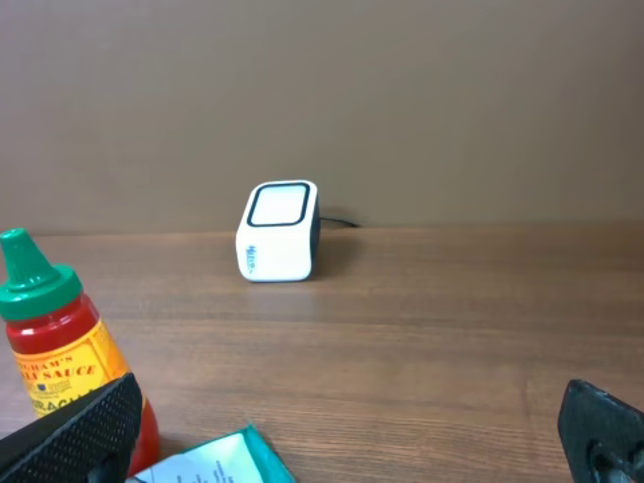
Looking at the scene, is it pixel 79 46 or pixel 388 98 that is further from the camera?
pixel 79 46

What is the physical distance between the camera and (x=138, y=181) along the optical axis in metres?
0.689

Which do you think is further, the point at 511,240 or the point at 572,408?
the point at 511,240

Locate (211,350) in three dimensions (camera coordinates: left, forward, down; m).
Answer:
(0.105, 0.423, 0.104)

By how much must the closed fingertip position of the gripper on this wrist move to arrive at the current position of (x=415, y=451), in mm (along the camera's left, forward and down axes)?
(-58, 197, 108)

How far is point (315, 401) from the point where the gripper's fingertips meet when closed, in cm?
26.9

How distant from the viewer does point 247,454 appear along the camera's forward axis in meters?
0.297

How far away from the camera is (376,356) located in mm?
385

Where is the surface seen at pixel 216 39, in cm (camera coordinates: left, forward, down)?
(13.4, 56.4, -25.9)

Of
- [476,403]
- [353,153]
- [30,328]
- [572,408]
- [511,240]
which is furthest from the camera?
[353,153]

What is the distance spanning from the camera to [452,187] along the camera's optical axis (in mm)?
586

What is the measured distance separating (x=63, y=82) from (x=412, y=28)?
1.613 ft

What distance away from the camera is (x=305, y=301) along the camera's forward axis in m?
0.480

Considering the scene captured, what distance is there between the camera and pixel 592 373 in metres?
0.330

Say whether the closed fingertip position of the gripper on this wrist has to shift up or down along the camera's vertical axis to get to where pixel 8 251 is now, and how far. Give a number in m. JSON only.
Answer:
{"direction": "up", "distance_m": 0.029}

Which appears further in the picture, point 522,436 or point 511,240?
point 511,240

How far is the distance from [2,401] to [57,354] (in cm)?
21.8

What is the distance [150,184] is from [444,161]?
44.2 cm

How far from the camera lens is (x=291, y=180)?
0.633m

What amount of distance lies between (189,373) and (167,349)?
0.170 feet

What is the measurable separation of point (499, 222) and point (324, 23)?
1.143 ft

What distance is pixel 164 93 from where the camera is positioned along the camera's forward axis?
613 mm

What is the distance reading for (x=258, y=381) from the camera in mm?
375

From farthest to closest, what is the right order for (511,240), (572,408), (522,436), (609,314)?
(511,240)
(609,314)
(522,436)
(572,408)

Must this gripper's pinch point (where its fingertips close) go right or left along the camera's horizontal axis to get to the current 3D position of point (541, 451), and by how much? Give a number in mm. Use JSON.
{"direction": "right", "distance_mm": 139}

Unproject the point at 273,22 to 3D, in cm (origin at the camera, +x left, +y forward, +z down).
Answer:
(6.0, 53.9, -27.1)

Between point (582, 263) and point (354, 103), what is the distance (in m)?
0.337
